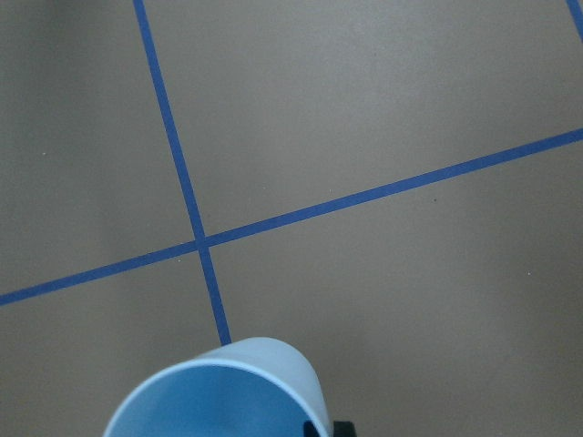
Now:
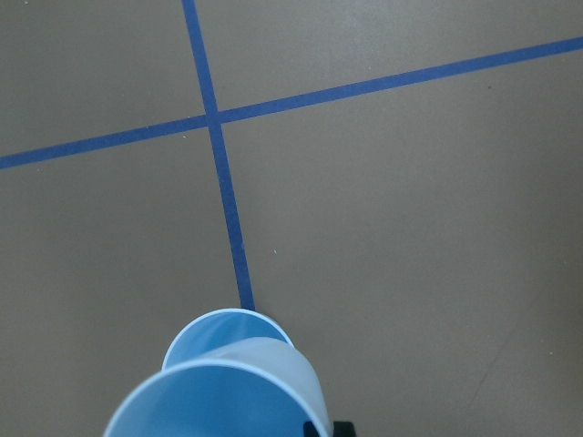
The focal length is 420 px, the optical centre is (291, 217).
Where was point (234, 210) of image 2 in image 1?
[224, 321]
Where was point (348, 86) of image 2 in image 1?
[313, 207]
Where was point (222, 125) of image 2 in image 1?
[210, 248]
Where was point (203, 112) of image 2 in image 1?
[193, 238]
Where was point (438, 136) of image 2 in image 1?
[393, 246]
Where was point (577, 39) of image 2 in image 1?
[513, 149]
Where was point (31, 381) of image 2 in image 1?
out of view
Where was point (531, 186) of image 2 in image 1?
[477, 285]
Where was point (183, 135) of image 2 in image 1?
[178, 259]
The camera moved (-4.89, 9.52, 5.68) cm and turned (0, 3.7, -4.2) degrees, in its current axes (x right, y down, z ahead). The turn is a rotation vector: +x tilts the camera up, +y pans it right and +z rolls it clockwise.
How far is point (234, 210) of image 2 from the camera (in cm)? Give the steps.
Match in image 1: (224, 321)
Lens distortion: small
Without the rotation = (224, 321) rotated by (0, -3.7, 4.2) degrees = (188, 316)
Parallax in y = 316 − 210 = 106 px
Pixels from centre = 316 − 217 = 99 px
Depth = (focal length × move down − pixels from centre × move ahead) ÷ parallax = (420 × 9.52 − 99 × 5.68) ÷ 106 = (3998.4 − 562.32) ÷ 106 = 3436.08 ÷ 106 = 32.4 cm
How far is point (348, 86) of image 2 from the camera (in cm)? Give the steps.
Match in image 1: (313, 207)
Lens distortion: small
Without the rotation = (313, 207) rotated by (0, -3.7, 4.2) degrees = (287, 208)
Parallax in y = 208 − 86 = 122 px
Pixels from centre = 208 − 217 = -9 px
Depth = (focal length × move down − pixels from centre × move ahead) ÷ parallax = (420 × 9.52 − (-9) × 5.68) ÷ 122 = (3998.4 − (-51.12)) ÷ 122 = 4049.52 ÷ 122 = 33.2 cm
